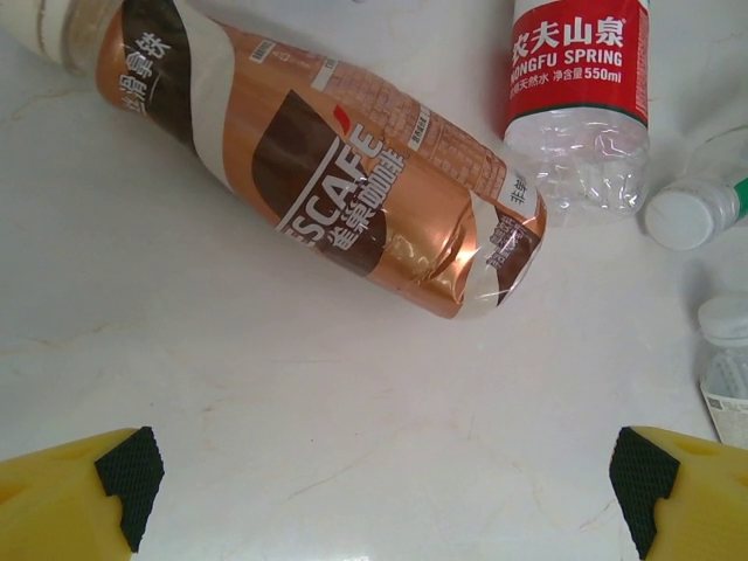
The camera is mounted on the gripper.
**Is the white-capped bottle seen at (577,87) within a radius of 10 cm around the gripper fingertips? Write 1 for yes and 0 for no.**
0

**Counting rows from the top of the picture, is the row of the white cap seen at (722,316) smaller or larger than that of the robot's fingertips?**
smaller

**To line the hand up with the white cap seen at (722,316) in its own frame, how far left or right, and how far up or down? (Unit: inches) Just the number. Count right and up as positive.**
(+8.7, -3.0)

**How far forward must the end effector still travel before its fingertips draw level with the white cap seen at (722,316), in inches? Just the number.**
7.3

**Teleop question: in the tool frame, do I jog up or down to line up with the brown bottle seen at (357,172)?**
up

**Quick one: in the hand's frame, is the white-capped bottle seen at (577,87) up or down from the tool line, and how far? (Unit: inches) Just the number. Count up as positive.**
+2.4

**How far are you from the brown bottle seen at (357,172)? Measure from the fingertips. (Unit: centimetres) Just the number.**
7.2

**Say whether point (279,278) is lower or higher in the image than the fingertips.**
higher

